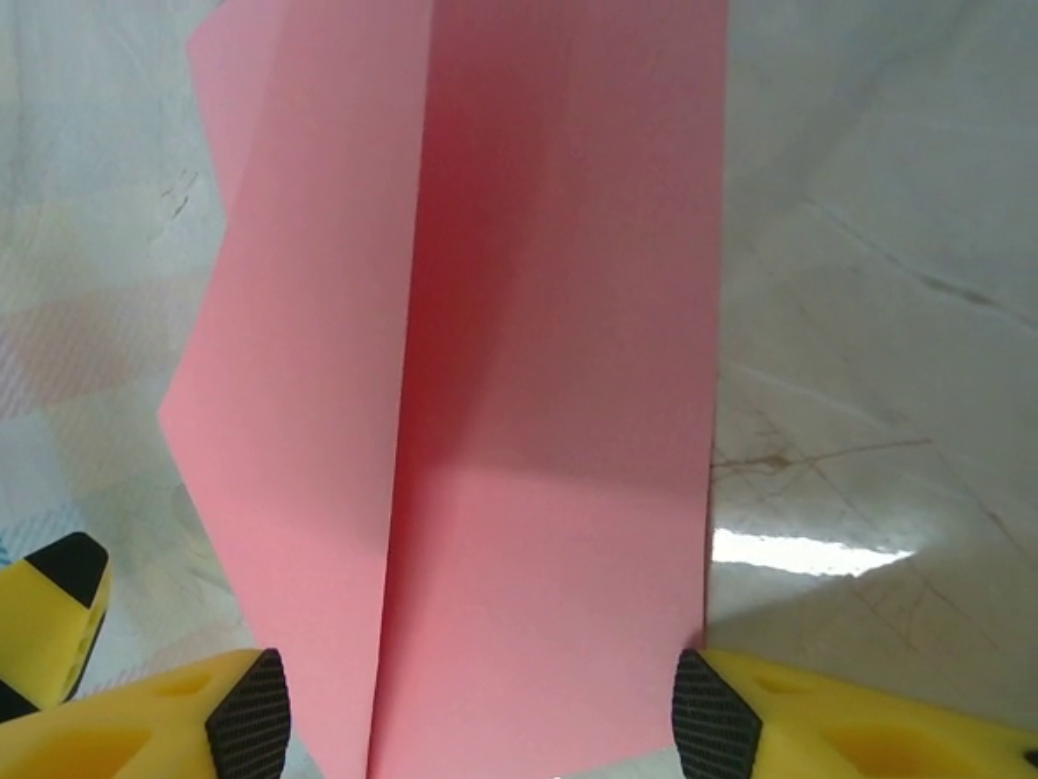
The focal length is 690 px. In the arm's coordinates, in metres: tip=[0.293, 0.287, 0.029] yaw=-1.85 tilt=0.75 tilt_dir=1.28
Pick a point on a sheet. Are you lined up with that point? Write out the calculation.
Sheet: at (480, 440)
Going straight down, the gripper lands at: (562, 613)
Error right in the image ~ -0.015 m
Error up in the image ~ 0.025 m
Image right, in the arm's axes = (cos(yaw), sin(yaw)) = (cos(-1.85), sin(-1.85)) = (-0.276, -0.961)
Image up, in the arm's axes = (-sin(yaw), cos(yaw)) = (0.961, -0.276)
Move = error right * image right + error up * image up = -0.015 * (-0.276, -0.961) + 0.025 * (0.961, -0.276) = (0.028, 0.008) m
Goal = tip + move = (0.293, 0.287) + (0.028, 0.008) = (0.321, 0.295) m
Distance to move = sqrt(0.028**2 + 0.008**2) = 0.029 m
Lined up (within 0.02 m)? 0.029 >= 0.02, so no
